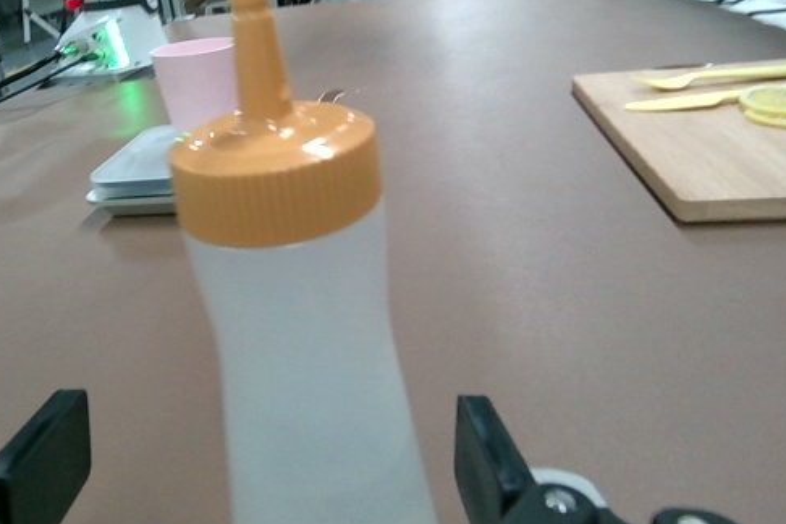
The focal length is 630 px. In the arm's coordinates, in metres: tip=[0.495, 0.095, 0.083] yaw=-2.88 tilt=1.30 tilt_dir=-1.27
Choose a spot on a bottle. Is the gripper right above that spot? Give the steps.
Bottle: at (303, 322)
Going straight down, the gripper lands at: (278, 406)
Error right in the image ≈ 0.011 m
Error up in the image ≈ -0.006 m (measured parallel to the ground, though from here the point appears above the landing spot)
Image right, in the arm's axes = (cos(yaw), sin(yaw)) = (cos(-2.88), sin(-2.88)) = (-0.966, -0.259)
Image up, in the arm's axes = (-sin(yaw), cos(yaw)) = (0.259, -0.966)
Move = error right × image right + error up × image up = 0.011 × (-0.966, -0.259) + (-0.006) × (0.259, -0.966) = (-0.012, 0.003) m
Target = tip + move = (0.495, 0.095) + (-0.012, 0.003) = (0.483, 0.098) m
Distance to move = √((-0.012)² + 0.003²) = 0.012 m
Lined up (within 0.02 m)? 0.012 < 0.02, so yes
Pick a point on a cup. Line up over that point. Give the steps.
Cup: at (194, 80)
Going straight down, the gripper lands at: (278, 406)
Error right in the image ≈ -0.084 m
Error up in the image ≈ 0.370 m
Image right, in the arm's axes = (cos(yaw), sin(yaw)) = (cos(-2.88), sin(-2.88)) = (-0.966, -0.259)
Image up, in the arm's axes = (-sin(yaw), cos(yaw)) = (0.259, -0.966)
Move = error right × image right + error up × image up = -0.084 × (-0.966, -0.259) + 0.370 × (0.259, -0.966) = (0.177, -0.336) m
Target = tip + move = (0.495, 0.095) + (0.177, -0.336) = (0.672, -0.241) m
Distance to move = √(0.177² + (-0.336)²) = 0.380 m
Lined up already (within 0.02 m)? 0.380 ≥ 0.02, so no
